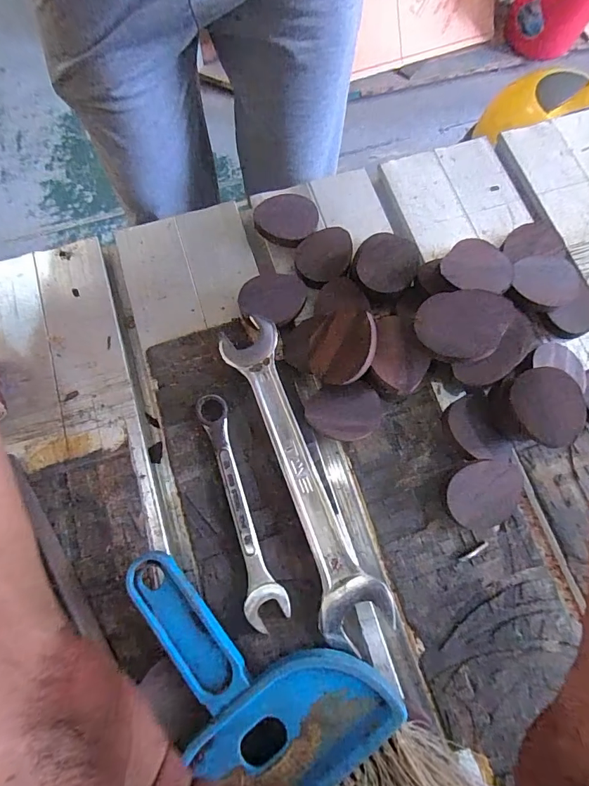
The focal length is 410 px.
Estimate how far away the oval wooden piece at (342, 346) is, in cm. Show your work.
Edges: (343, 308), (343, 385)
Physical span parallel to the image plane ≈ 4.4 cm
Span in pixels = 385 - 308 = 77 px
Depth = focal length × physical span / span in pixels = 410 × 4.4 / 77 = 23.4 cm
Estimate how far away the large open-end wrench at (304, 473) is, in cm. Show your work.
Edges: (220, 338), (358, 654)
Physical span parallel to the image plane ≈ 19.9 cm
Span in pixels = √((358 - 220)² + (654 - 338)²) = 345 px
Depth = focal length × physical span / span in pixels = 410 × 19.9 / 345 = 23.6 cm
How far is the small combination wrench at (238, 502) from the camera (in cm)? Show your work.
Edges: (195, 410), (268, 635)
Physical span parallel to the image plane ≈ 13.5 cm
Span in pixels = √((268 - 195)² + (635 - 410)²) = 237 px
Depth = focal length × physical span / span in pixels = 410 × 13.5 / 237 = 23.4 cm
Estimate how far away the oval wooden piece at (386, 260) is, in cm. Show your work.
Edges: (353, 263), (419, 263)
Physical span parallel to the image plane ≈ 4.3 cm
Span in pixels = 419 - 353 = 66 px
Depth = focal length × physical span / span in pixels = 410 × 4.3 / 66 = 26.7 cm
